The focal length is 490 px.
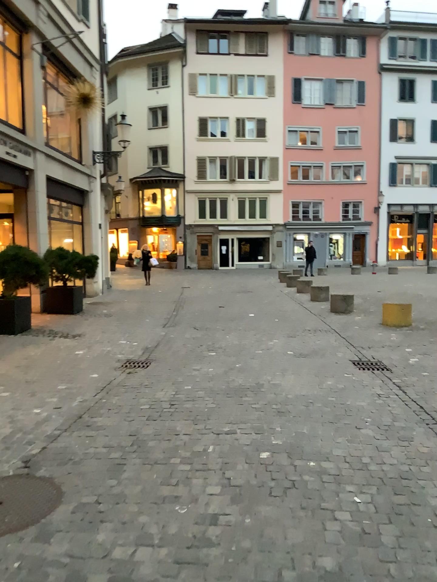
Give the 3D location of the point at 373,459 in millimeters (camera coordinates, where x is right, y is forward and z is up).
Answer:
(1043, 3258, -1172)

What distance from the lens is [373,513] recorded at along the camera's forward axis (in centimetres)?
255

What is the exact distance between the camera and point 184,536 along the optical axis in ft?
7.77

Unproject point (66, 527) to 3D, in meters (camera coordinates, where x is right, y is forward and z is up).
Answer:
(-0.78, 2.51, -1.25)

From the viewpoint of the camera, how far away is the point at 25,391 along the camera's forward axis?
497 cm

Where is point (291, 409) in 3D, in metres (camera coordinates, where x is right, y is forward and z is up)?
(0.66, 4.32, -1.11)

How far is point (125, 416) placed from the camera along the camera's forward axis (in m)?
4.25

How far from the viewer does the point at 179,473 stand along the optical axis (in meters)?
3.09

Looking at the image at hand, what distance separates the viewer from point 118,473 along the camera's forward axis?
3123 mm

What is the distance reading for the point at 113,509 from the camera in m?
2.66

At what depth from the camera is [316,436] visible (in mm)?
3670

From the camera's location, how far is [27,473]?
3.19 m

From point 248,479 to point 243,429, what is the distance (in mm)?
870

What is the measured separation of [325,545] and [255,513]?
425 mm
